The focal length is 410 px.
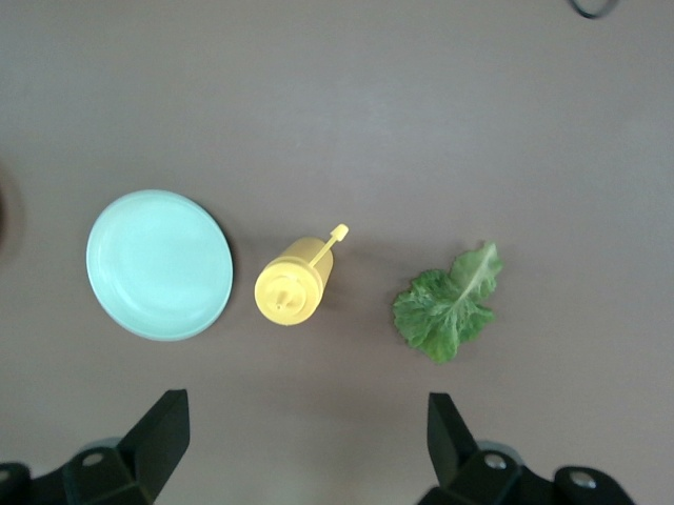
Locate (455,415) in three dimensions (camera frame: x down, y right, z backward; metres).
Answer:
(0.051, 0.037, -0.130)

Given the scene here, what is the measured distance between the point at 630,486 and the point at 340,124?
64.4 cm

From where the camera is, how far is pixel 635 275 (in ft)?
1.70

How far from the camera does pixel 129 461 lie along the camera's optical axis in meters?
0.11

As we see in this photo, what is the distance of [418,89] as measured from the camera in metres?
0.49

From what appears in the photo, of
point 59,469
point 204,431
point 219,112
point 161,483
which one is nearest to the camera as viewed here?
point 59,469

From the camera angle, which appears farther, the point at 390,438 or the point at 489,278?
the point at 390,438

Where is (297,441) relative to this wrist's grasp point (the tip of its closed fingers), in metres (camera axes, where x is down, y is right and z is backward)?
(0.215, -0.051, -0.432)

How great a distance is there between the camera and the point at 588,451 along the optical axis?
22.38 inches

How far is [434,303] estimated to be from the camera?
525 mm

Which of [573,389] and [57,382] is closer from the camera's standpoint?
[573,389]

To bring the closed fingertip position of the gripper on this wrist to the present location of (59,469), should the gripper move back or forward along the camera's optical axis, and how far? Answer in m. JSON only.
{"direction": "back", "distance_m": 0.060}

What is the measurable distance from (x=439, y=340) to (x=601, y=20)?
42.6cm

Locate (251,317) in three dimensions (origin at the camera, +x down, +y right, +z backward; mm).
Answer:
(87, -122, -564)

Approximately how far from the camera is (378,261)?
1.765 ft

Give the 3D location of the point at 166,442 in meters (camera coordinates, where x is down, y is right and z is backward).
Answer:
(0.061, -0.056, -0.131)

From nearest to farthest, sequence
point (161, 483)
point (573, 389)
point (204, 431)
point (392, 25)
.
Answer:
point (161, 483), point (392, 25), point (573, 389), point (204, 431)

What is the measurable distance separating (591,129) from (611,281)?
0.638ft

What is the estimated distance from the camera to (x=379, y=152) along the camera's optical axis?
51.1 centimetres

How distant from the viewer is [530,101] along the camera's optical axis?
0.49 m

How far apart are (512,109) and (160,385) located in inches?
23.90

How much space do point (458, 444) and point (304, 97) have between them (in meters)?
0.47

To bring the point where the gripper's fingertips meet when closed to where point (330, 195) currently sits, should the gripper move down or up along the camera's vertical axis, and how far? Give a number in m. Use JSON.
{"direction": "up", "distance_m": 0.136}

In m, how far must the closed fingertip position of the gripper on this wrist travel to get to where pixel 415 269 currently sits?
0.39

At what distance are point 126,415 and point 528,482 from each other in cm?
65.1

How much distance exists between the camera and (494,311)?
54.0cm

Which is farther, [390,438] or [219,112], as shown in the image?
[390,438]
